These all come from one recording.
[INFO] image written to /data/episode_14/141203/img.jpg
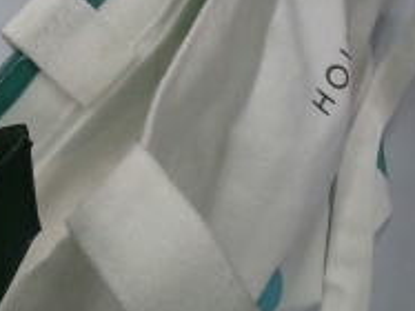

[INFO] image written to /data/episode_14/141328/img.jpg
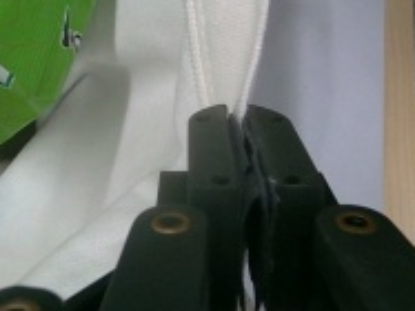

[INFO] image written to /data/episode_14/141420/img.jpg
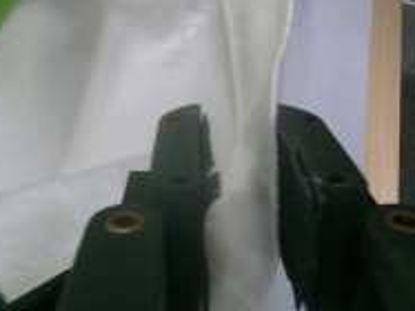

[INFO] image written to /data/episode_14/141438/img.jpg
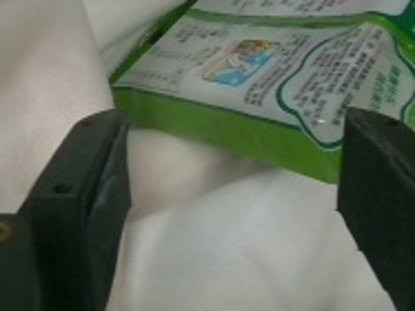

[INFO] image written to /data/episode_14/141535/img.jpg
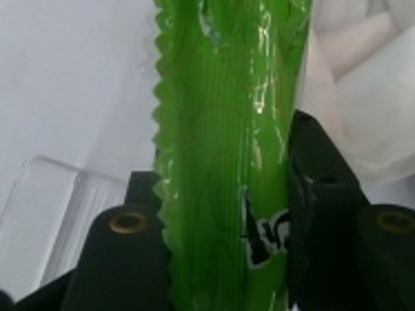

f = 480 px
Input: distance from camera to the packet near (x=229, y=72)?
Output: 8.3 centimetres
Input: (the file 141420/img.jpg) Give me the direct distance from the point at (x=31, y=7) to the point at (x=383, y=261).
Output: 17.1 centimetres
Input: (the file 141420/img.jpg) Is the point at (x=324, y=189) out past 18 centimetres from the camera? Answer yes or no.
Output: no
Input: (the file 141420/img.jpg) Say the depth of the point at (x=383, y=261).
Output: 6.8 centimetres
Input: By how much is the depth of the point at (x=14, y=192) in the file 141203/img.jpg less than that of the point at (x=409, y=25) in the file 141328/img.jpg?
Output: 22.6 centimetres
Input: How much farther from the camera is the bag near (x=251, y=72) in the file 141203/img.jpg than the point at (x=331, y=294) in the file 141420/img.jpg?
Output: 7.4 centimetres
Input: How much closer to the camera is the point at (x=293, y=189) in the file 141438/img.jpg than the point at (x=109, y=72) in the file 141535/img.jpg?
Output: 20.3 centimetres
